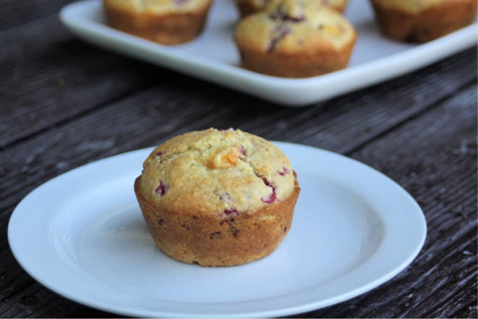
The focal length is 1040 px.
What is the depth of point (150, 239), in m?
0.474
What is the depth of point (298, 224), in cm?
48.2
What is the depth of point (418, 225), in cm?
45.5
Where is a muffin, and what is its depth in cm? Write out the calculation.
Location: (217, 197)
Edges: (137, 195), (296, 198)
Span in pixels = √((296 - 137)² + (198 - 195)²) = 159 px
Real span ≈ 7.0 cm
Distance = focal length · real span / span in pixels = 1040 · 7.0 / 159 = 45.8 cm
